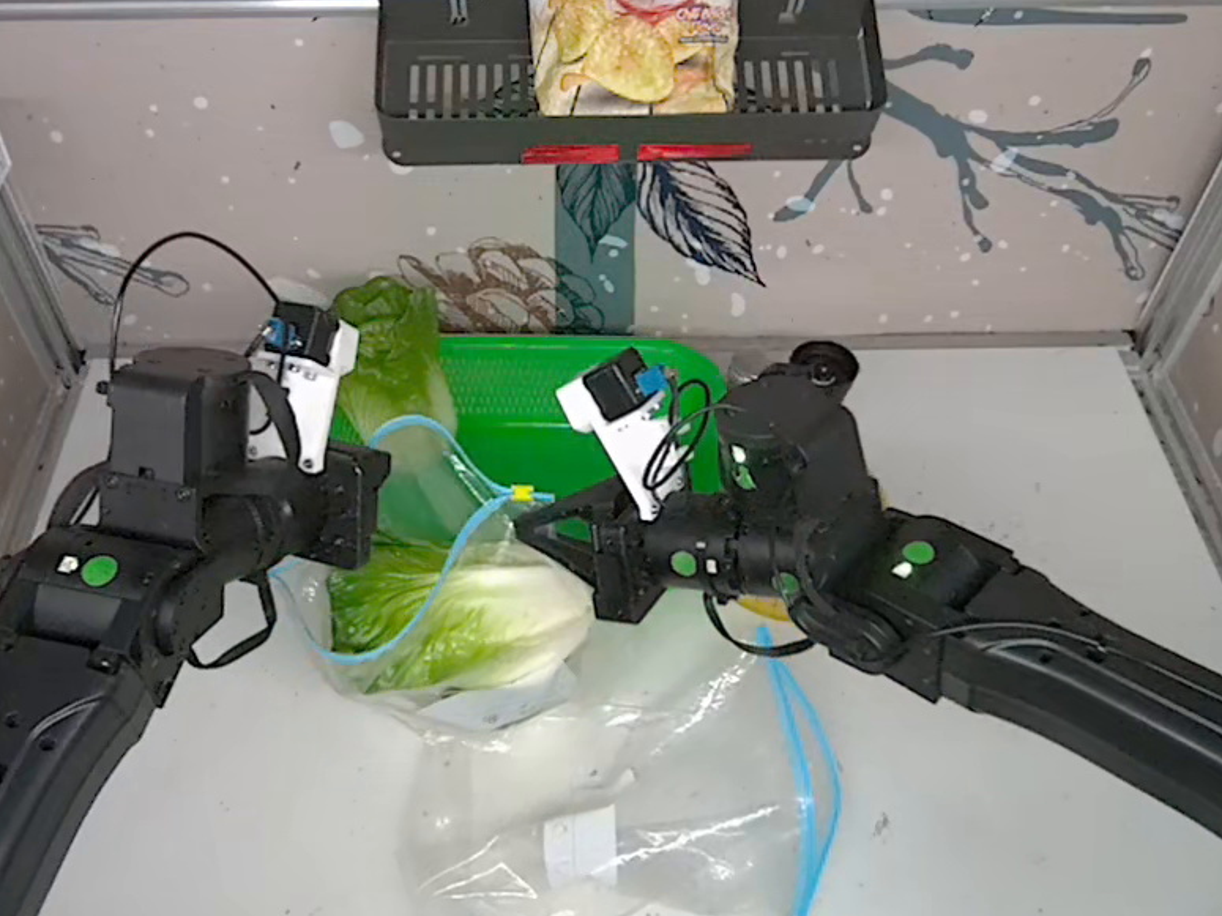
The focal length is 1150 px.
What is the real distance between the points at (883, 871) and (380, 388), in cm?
57.5
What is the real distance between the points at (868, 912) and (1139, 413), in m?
0.630
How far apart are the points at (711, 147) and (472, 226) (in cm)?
35.4
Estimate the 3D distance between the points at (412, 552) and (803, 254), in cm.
64.6
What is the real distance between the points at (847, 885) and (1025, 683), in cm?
41.0
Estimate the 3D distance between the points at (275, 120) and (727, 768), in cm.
71.5
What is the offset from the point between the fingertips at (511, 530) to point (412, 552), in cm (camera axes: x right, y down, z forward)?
-6.8, 1.8, 3.8
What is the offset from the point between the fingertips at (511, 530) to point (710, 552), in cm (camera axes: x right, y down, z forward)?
11.4, 0.5, -8.9
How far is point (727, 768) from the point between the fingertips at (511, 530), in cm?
31.0
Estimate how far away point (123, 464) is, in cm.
54.5
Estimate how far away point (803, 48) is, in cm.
95.4
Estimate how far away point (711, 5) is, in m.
0.881
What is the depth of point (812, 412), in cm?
57.8
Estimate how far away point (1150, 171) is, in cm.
115.5
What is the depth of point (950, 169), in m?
1.154
